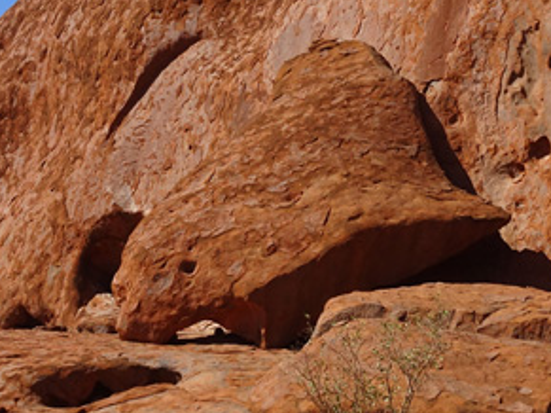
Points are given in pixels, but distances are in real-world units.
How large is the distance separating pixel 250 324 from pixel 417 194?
2723mm

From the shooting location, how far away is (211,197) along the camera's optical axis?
13703mm

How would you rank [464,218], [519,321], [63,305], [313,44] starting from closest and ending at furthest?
[519,321] < [464,218] < [313,44] < [63,305]

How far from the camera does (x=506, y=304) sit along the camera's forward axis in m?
9.65

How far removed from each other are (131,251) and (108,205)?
5674mm

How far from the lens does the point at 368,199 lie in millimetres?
12277

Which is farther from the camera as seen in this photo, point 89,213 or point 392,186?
point 89,213

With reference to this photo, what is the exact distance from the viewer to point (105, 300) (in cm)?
1873

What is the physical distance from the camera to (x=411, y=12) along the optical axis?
49.8 feet

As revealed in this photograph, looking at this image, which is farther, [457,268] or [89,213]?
[89,213]

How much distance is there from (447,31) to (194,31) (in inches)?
279

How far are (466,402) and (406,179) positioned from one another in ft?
15.5

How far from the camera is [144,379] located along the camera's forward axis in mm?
12134

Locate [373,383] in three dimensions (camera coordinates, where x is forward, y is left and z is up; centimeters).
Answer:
(828, -79, -140)

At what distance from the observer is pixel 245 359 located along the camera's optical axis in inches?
483

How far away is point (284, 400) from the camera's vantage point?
29.4 feet

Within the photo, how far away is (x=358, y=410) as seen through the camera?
7.19 meters

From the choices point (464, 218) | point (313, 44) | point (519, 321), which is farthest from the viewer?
point (313, 44)

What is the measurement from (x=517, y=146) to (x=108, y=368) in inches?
224

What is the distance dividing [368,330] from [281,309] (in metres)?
3.27

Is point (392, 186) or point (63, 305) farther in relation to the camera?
point (63, 305)

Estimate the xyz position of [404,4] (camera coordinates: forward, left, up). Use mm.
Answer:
(15355, -1973, 3086)

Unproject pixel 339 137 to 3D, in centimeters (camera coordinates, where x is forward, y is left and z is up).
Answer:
(1344, -85, 92)
